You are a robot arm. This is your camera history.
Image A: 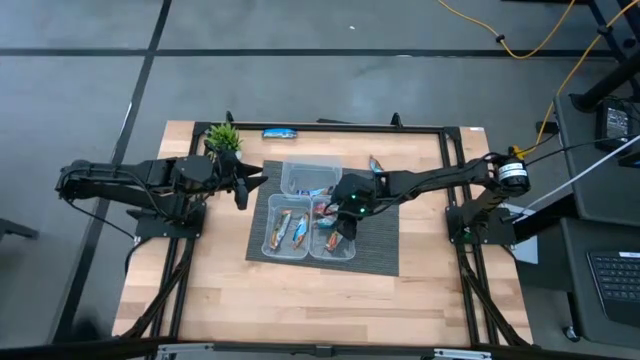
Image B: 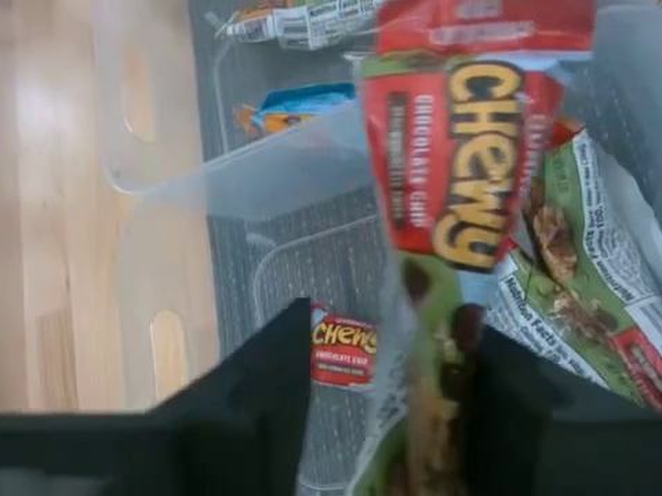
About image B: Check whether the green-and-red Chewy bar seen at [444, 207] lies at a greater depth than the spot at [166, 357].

No

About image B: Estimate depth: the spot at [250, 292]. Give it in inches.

Approximately 9.2 inches

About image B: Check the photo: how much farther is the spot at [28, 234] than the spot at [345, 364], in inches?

Approximately 4.9 inches

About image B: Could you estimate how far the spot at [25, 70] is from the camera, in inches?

Approximately 14.3 inches

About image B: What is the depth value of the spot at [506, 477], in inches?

Approximately 2.7 inches

